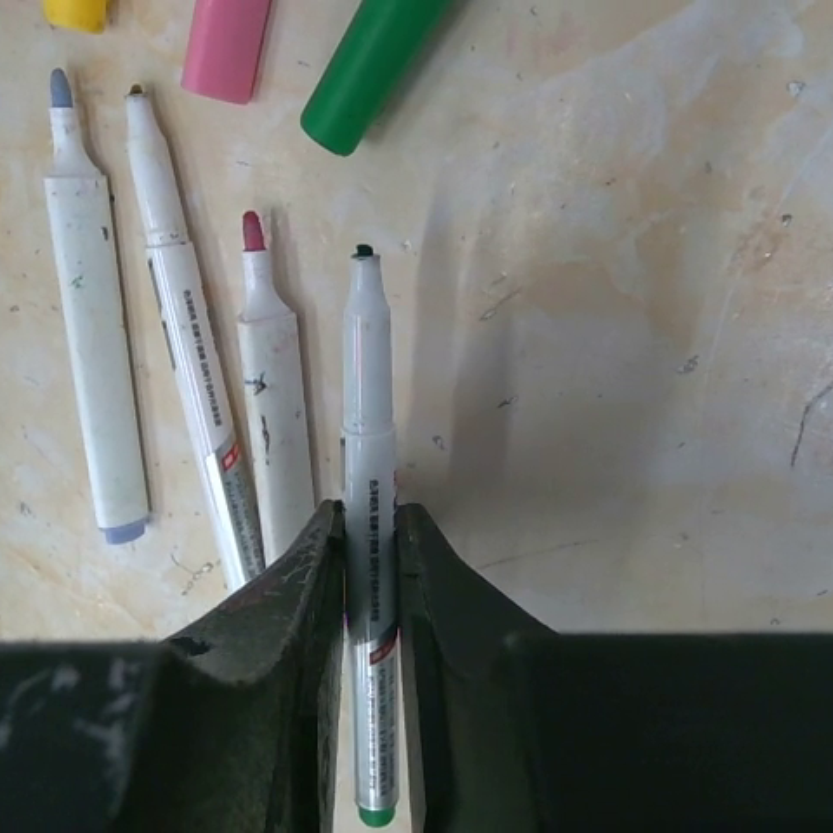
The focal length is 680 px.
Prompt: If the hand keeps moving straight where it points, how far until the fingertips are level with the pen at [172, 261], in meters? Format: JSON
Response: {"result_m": 0.036}

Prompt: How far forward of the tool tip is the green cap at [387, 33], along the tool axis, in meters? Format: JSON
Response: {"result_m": 0.033}

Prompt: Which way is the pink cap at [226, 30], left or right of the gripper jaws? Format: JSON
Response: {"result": "left"}

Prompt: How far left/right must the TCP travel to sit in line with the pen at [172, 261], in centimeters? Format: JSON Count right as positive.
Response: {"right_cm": -4.2}

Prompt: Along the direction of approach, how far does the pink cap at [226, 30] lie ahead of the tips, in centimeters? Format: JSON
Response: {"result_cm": 4.8}

